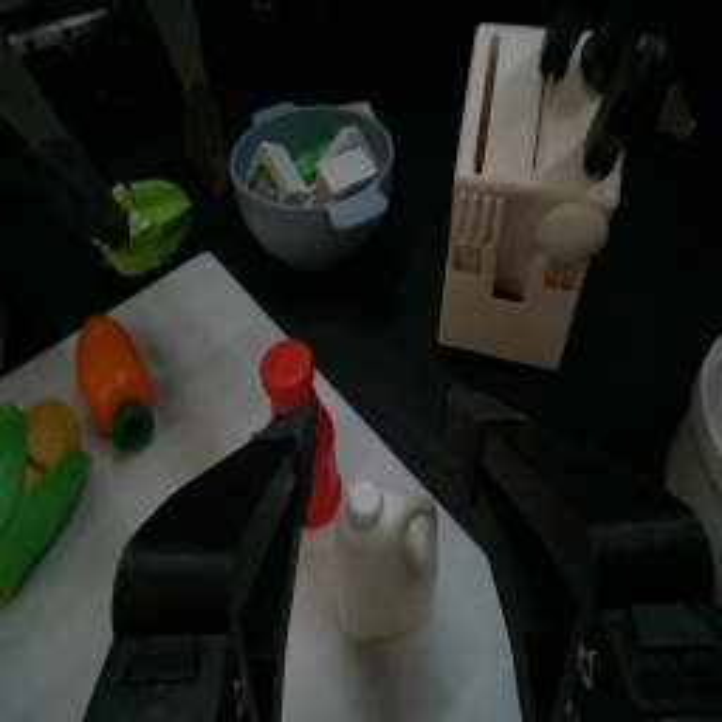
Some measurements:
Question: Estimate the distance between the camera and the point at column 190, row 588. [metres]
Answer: 0.070

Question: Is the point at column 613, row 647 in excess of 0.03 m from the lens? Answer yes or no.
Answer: Yes

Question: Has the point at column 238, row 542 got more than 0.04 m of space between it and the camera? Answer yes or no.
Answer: Yes

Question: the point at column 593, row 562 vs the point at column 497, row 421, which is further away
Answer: point at column 497, row 421

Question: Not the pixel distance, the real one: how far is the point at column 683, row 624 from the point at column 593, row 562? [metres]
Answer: 0.015

